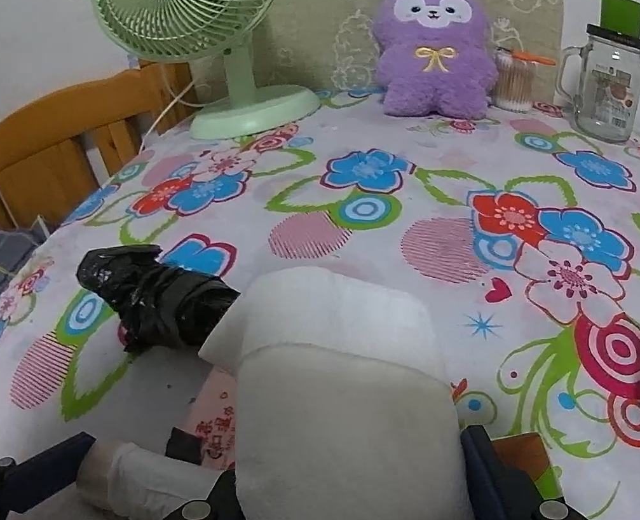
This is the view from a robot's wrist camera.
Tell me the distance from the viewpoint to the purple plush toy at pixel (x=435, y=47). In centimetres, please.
37.7 cm.
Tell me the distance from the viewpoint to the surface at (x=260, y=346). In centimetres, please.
9.9 cm.
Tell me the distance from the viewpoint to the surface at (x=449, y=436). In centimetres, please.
9.2 cm.
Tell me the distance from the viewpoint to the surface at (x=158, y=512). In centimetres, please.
10.8 cm.
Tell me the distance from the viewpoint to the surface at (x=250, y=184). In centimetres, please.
32.6 cm.
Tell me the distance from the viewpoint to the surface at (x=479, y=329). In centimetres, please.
17.1 cm.
